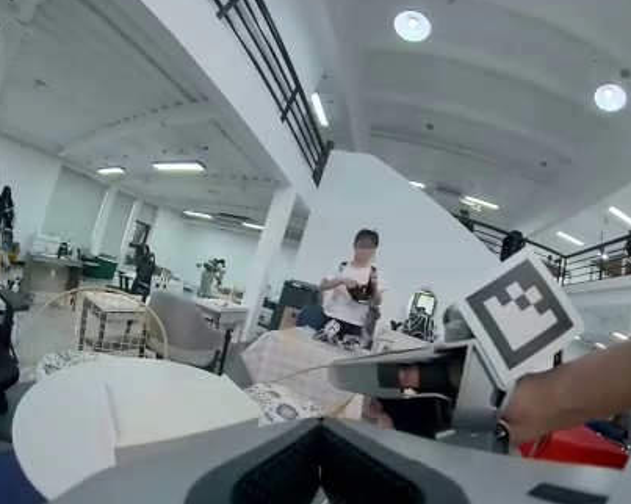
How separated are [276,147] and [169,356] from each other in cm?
253.0

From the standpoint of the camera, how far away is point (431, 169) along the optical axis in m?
7.050

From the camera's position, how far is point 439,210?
12.673 feet

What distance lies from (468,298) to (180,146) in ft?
14.429

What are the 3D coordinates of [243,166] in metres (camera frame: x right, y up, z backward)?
(-1.177, 1.440, -3.876)

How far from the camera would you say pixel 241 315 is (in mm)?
3017

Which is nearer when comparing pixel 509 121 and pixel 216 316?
pixel 216 316

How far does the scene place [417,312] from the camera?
3257 mm

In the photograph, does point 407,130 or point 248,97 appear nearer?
point 248,97

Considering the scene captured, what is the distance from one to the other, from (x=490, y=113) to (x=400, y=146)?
2.707 metres

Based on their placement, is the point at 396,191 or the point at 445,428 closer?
the point at 445,428

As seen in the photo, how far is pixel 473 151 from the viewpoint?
5540 mm

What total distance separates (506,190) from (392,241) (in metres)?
5.435

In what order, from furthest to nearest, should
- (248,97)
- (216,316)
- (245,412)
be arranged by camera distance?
(216,316)
(248,97)
(245,412)

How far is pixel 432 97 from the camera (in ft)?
15.127

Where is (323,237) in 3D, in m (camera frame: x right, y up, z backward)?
(0.132, 0.258, -4.080)

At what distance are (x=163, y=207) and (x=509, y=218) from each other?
417.94 inches

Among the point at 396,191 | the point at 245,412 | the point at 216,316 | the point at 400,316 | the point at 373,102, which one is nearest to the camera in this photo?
the point at 245,412

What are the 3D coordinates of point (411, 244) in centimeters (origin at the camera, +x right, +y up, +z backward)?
(156.3, 15.1, -377.8)

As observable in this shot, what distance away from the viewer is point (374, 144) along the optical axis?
694.9 cm

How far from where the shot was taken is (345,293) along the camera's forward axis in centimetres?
189.1

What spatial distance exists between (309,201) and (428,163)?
4.803 m

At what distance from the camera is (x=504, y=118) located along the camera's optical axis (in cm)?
410.6
